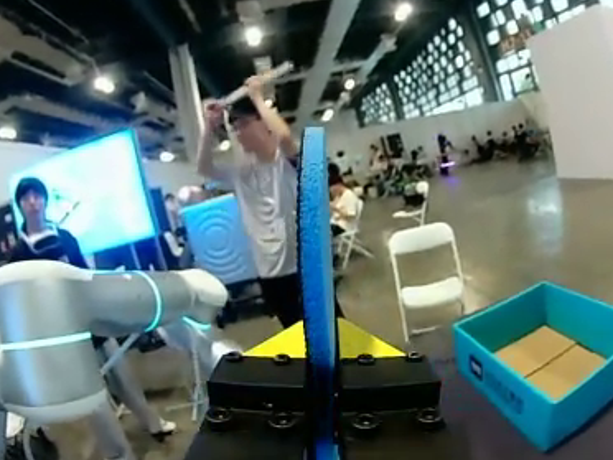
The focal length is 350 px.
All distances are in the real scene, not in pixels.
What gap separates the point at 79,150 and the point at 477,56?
7.590 m

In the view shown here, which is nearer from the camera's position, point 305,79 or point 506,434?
point 506,434

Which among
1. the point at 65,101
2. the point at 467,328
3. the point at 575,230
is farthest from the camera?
the point at 65,101

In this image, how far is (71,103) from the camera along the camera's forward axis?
5.399 meters

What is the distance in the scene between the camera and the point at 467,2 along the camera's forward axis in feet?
19.577

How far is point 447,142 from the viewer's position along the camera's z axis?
7.050 m

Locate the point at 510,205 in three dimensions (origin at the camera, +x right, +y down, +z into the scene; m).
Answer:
(3.144, -0.319, 4.713)

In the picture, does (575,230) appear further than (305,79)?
No

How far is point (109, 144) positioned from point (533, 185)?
6368mm

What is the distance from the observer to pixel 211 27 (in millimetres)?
5913

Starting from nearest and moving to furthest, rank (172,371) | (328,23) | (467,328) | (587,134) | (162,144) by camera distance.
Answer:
(467,328), (172,371), (587,134), (328,23), (162,144)

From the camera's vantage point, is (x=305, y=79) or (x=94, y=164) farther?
(x=305, y=79)

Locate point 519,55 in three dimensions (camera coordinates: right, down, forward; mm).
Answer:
(4347, -3469, 5425)

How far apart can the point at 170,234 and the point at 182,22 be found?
13.200ft

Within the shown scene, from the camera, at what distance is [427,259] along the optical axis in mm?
3778

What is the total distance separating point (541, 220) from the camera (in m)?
3.686

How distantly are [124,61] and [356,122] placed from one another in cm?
518.1

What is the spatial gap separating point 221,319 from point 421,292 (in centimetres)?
236.2

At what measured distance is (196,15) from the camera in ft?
18.207

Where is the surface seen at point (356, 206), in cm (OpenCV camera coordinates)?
(62.2, -28.3, 426.4)

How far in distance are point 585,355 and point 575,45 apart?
5731mm

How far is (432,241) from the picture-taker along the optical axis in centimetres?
221.5

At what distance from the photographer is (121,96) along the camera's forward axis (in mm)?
6163
